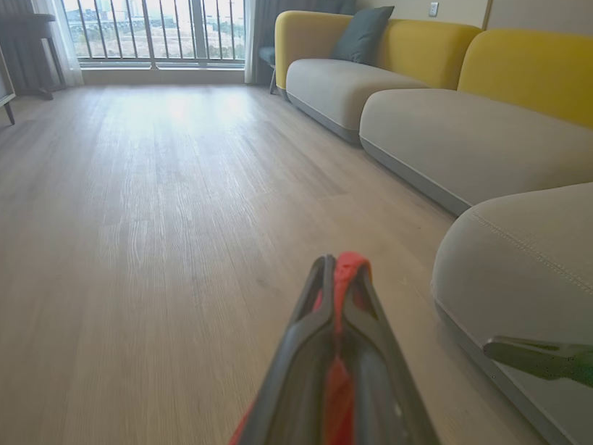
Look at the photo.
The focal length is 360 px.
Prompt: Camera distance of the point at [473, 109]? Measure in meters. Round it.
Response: 1.3 m.

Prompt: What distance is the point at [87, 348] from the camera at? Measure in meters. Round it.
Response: 0.8 m.

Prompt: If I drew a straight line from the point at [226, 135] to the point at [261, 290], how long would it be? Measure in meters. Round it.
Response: 1.4 m.

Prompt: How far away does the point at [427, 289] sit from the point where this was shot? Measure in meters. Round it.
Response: 0.9 m.

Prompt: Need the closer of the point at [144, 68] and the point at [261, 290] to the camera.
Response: The point at [261, 290].

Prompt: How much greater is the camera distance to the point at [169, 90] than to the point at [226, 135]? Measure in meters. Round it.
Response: 1.0 m.

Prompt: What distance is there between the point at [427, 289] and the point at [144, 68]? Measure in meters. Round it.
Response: 3.3 m.

